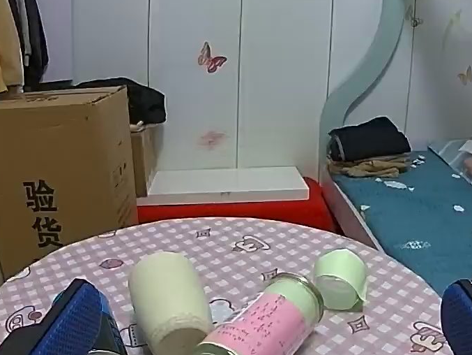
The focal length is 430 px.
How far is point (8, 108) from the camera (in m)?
1.056
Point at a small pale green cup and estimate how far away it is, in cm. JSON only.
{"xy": [341, 279], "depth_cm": 45.0}
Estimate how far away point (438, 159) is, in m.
1.922
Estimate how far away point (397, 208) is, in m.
1.427
